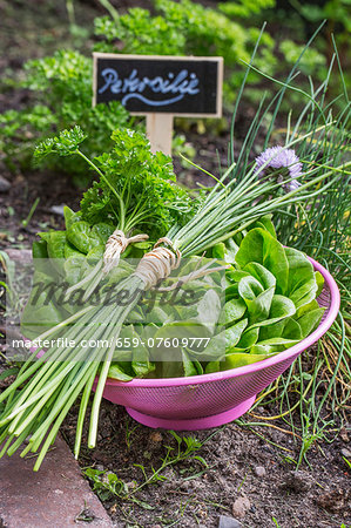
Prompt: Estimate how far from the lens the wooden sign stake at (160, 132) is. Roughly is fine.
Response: The camera sees the wooden sign stake at (160, 132) at a depth of 41 in.

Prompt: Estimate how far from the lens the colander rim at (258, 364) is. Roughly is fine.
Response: The camera sees the colander rim at (258, 364) at a depth of 27 in.

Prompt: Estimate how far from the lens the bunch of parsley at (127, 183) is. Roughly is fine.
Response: The camera sees the bunch of parsley at (127, 183) at a depth of 29 in.

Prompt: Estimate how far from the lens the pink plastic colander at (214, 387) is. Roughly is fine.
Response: The camera sees the pink plastic colander at (214, 387) at a depth of 27 in.

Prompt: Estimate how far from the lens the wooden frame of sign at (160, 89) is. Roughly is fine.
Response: The camera sees the wooden frame of sign at (160, 89) at a depth of 39 in.

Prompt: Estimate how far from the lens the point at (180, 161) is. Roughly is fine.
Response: The camera sees the point at (180, 161) at a depth of 48 in.

